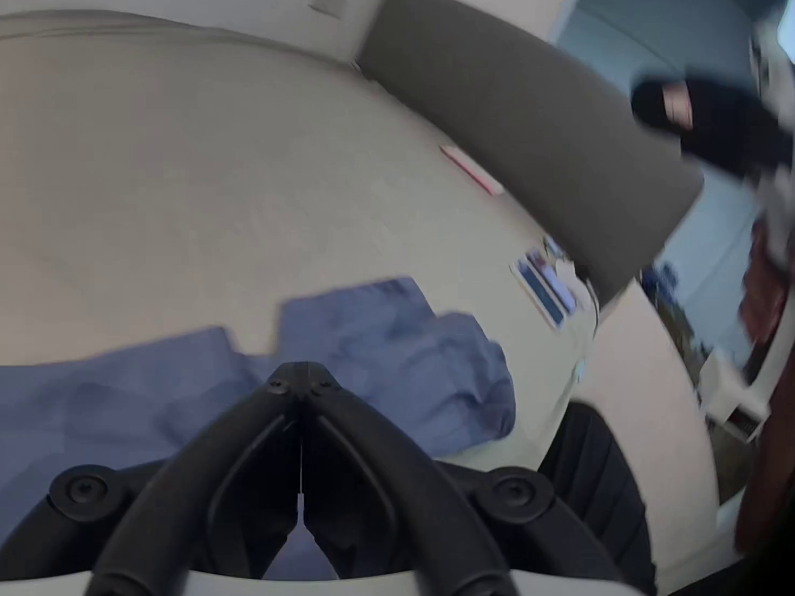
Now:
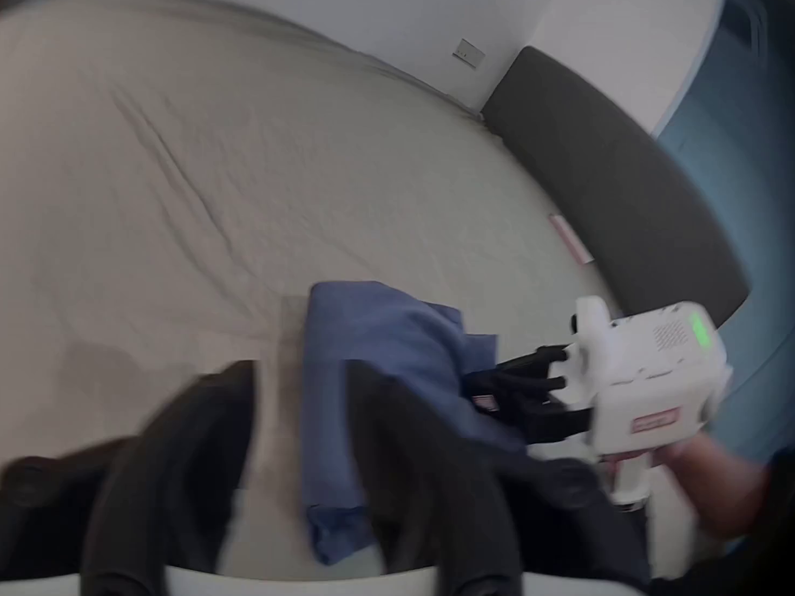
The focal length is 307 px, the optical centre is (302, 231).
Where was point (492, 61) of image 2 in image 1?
[357, 6]
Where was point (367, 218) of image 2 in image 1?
[84, 204]
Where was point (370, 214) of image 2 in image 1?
[94, 197]
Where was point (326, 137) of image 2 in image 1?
[80, 122]
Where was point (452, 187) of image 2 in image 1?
[263, 137]
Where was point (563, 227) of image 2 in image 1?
[457, 158]
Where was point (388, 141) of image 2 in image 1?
[177, 105]
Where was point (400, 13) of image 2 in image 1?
out of view
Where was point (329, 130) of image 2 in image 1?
[91, 113]
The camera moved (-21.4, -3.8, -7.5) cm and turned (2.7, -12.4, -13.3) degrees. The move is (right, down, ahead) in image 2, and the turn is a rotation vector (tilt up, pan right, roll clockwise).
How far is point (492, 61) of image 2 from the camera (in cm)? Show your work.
Match in image 1: (357, 6)
Lens distortion: too large to triangulate
Depth by eye ≈ 122.6 cm
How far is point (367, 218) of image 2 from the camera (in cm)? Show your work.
Match in image 1: (84, 204)
Lens distortion: too large to triangulate
Depth by eye ≈ 35.6 cm
